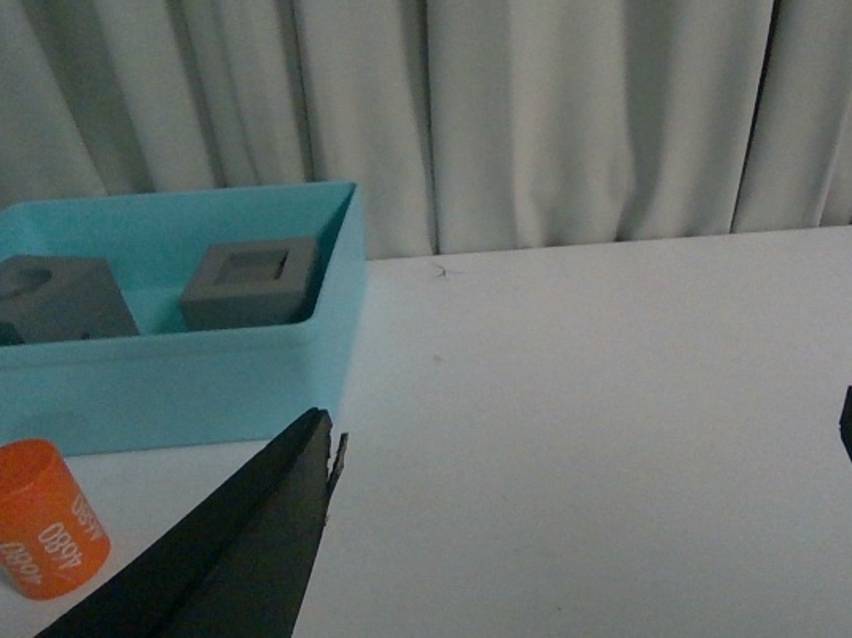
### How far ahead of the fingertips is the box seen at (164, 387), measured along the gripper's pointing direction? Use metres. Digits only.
0.249

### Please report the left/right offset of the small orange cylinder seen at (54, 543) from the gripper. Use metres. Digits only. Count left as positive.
0.258

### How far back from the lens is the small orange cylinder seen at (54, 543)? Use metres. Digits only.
0.344

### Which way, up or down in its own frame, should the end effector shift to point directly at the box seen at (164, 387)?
down

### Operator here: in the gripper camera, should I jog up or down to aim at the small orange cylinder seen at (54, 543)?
down

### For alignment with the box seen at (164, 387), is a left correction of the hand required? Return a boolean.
True

